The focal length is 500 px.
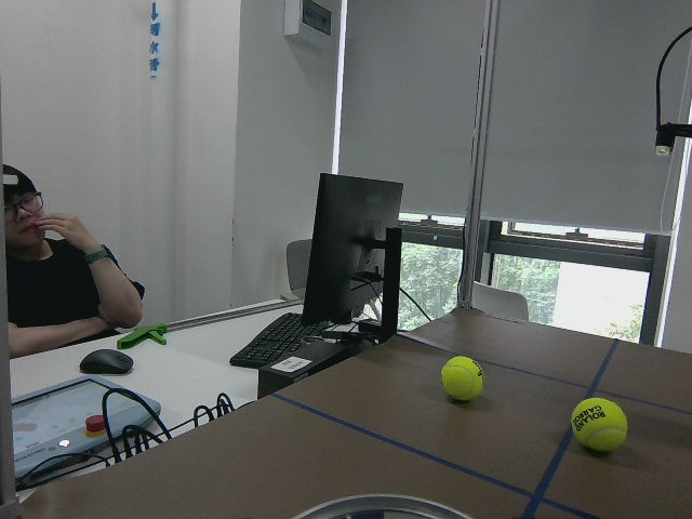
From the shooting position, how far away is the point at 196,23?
2.348 m

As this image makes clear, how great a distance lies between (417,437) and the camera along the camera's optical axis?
2.214ft

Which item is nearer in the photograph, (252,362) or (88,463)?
(88,463)

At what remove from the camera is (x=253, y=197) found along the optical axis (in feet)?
8.046

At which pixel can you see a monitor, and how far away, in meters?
(353,248), 1.178 meters

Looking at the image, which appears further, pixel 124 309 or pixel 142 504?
pixel 124 309

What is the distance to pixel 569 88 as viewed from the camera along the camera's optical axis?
7.730 feet

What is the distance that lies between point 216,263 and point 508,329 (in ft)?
5.196

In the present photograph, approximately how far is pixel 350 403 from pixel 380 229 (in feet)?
2.105

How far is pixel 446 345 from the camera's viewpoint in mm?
1074

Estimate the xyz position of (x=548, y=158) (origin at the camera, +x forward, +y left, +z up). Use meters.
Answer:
(2.434, -0.983, 0.502)

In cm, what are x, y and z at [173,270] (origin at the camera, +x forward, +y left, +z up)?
(259.4, 89.2, -4.7)

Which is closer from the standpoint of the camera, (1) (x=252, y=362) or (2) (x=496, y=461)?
(2) (x=496, y=461)

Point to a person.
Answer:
(54, 277)

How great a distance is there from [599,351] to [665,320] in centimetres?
131.3

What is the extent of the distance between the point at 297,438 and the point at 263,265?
195.8cm

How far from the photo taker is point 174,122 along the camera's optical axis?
247.2 centimetres

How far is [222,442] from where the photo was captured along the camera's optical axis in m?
0.625

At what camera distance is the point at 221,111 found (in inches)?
91.55
